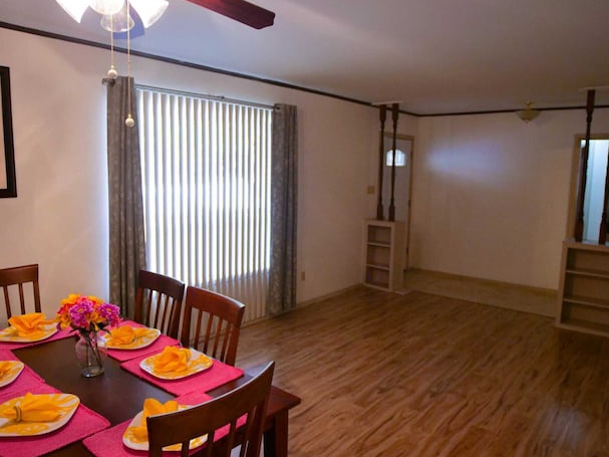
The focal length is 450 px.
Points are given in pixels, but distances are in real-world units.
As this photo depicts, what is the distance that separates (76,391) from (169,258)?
211cm

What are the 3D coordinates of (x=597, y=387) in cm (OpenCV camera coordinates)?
(214, 116, 325)

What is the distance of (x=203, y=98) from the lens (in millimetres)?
3722

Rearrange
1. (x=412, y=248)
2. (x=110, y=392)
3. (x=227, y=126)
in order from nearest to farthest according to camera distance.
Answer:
(x=110, y=392) < (x=227, y=126) < (x=412, y=248)

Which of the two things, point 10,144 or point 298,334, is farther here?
point 298,334

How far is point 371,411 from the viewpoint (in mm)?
2865

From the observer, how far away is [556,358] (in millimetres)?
3749

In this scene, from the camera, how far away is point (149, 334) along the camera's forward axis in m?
2.09

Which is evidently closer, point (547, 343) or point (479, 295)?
point (547, 343)

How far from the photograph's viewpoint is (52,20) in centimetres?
265

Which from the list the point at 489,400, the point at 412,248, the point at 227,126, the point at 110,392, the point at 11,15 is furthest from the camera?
the point at 412,248

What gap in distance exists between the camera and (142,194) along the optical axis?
3373 millimetres

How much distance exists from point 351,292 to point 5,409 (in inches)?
177

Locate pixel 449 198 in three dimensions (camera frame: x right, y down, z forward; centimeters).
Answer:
(213, -44, 653)

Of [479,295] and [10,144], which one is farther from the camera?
[479,295]

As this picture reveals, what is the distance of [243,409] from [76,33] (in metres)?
2.79

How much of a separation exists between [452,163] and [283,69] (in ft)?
11.5

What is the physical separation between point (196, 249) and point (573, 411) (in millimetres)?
3016

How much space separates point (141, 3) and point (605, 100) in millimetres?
5163

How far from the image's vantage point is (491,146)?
6049 mm

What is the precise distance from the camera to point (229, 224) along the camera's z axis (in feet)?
13.4

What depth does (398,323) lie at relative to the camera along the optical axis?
453 cm

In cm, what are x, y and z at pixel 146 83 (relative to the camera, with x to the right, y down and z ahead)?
(-118, -108, 336)
